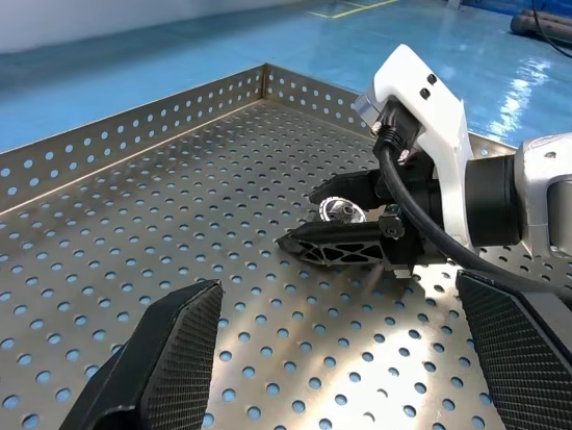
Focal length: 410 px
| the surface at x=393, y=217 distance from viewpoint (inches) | 8.1 |
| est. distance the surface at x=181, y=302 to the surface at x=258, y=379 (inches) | 4.9 |
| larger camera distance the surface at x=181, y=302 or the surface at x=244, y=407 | surface at x=244, y=407 |
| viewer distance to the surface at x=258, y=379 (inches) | 7.7 |
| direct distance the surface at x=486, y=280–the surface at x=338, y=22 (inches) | 30.8 |
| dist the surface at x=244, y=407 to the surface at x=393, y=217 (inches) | 4.6 |
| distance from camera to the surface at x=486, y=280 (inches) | 3.6 |
